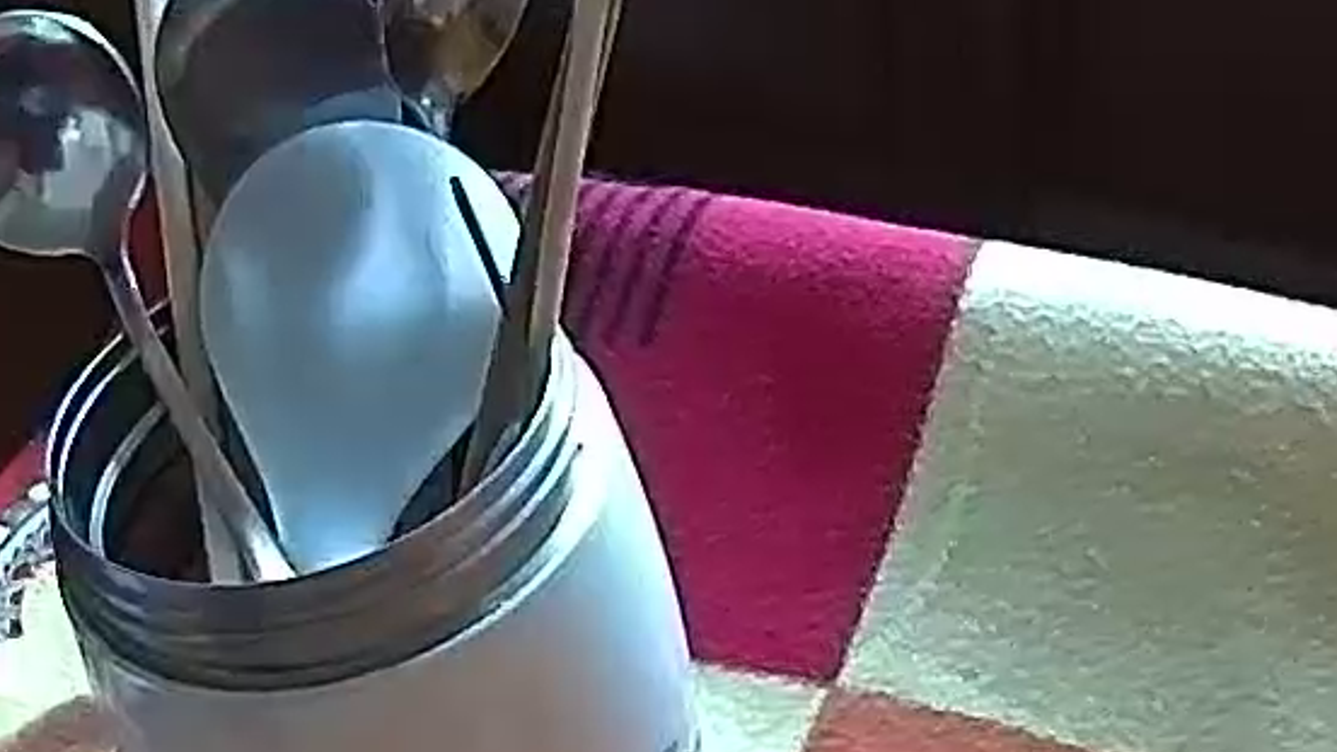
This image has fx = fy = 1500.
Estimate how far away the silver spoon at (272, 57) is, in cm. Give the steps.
True size ≈ 3.8 cm
Edges: (160, 114), (372, 8)
Size in the image = √((372 − 160)² + (114 − 8)²) = 237 px
Depth = focal length × true size / size in the image = 1500 × 3.8 / 237 = 24.1 cm
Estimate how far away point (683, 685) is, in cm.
25.3
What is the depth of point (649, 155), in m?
1.267
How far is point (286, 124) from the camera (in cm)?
22.9
